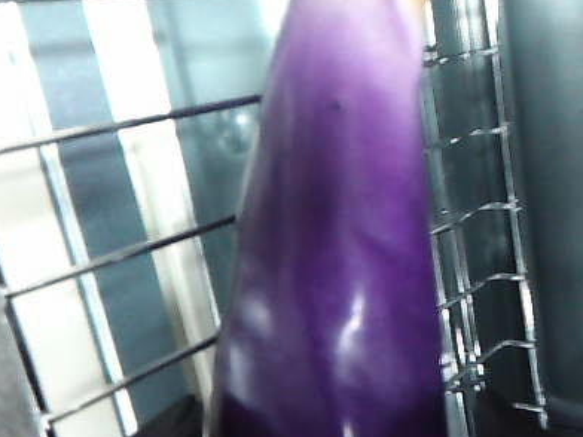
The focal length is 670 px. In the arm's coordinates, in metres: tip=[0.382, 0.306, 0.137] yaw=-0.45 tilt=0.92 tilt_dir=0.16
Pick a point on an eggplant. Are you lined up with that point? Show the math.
Eggplant: pixel (333, 347)
Spot straight below the gripper: (342, 414)
Error right in the image ≈ -0.009 m
Error up in the image ≈ 0.012 m
Image right, in the arm's axes = (cos(yaw), sin(yaw)) = (cos(-0.45), sin(-0.45)) = (0.900, -0.435)
Image up, in the arm's axes = (-sin(yaw), cos(yaw)) = (0.435, 0.900)
Move = error right × image right + error up × image up = -0.009 × (0.900, -0.435) + 0.012 × (0.435, 0.900) = (-0.003, 0.015) m
Target = tip + move = (0.382, 0.306) + (-0.003, 0.015) = (0.379, 0.321) m
Length of the move = √((-0.003)² + 0.015²) = 0.015 m
Lined up (within 0.02 m)? 0.015 < 0.02, so yes
